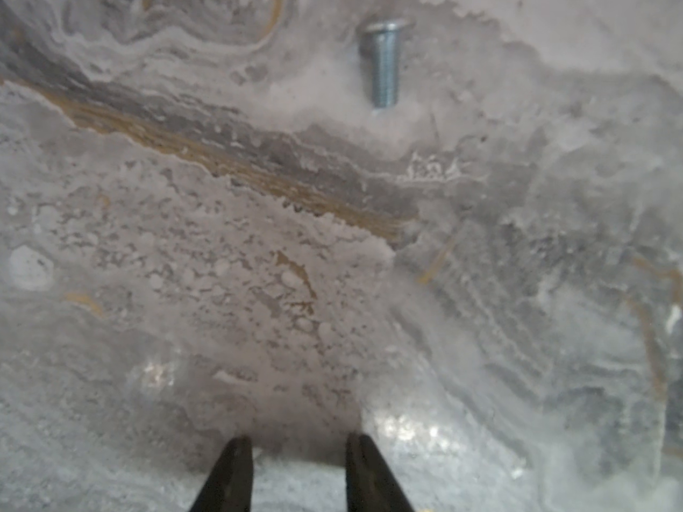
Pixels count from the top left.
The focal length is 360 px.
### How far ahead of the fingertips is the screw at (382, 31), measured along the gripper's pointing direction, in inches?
0.9 inches

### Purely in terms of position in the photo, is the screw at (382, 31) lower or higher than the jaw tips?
higher

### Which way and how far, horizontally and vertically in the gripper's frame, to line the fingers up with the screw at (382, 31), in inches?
0.7 inches to the right, 3.6 inches up

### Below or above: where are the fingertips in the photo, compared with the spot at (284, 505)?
above

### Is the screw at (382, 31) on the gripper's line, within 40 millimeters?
no

